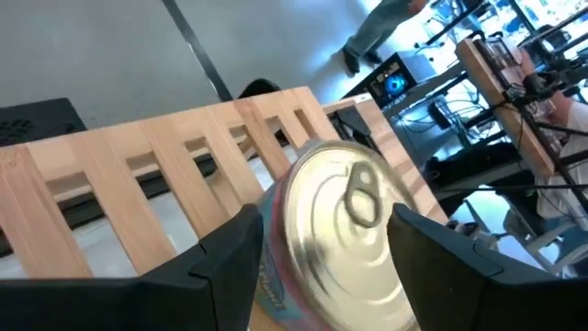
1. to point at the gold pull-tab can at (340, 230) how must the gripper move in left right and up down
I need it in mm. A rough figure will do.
right: 6, down: 5
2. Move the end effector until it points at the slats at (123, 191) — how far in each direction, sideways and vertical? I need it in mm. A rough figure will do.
left: 80, up: 6
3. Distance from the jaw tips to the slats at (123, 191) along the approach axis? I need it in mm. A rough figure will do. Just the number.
11
